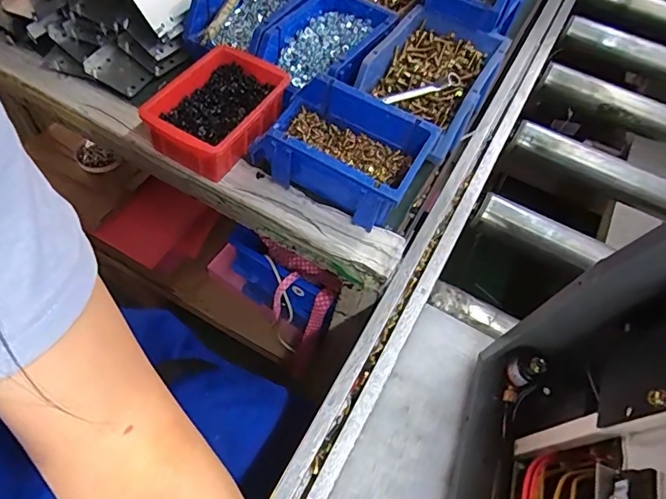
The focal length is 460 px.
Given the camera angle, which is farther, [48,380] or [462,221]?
[462,221]

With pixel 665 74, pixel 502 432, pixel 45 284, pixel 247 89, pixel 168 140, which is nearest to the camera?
pixel 45 284

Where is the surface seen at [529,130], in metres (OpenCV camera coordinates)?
(0.261, -0.160, 0.635)

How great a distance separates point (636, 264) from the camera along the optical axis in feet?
0.866

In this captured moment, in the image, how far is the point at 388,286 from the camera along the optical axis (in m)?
0.455

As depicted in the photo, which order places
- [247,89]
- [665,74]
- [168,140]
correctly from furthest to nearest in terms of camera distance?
1. [665,74]
2. [247,89]
3. [168,140]

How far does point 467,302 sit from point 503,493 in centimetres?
17.8

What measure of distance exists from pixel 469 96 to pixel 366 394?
0.312 m

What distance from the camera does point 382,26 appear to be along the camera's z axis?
549 mm

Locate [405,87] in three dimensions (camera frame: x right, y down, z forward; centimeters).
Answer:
(8.1, -18.5, 53.1)

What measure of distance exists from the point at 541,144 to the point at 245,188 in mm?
410

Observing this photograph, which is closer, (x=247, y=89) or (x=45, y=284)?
(x=45, y=284)

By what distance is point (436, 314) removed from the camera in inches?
18.26

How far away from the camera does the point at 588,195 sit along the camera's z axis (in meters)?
0.656

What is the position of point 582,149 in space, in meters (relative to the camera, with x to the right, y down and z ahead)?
(0.323, -0.131, 0.622)

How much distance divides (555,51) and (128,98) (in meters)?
0.731

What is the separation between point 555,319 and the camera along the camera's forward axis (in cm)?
34.5

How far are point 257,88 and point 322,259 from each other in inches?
8.28

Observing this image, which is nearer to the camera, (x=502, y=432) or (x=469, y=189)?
(x=502, y=432)

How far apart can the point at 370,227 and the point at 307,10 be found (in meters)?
0.293

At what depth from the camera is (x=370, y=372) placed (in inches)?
16.59

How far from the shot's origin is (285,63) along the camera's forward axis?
21.07 inches

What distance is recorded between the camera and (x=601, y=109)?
0.710m
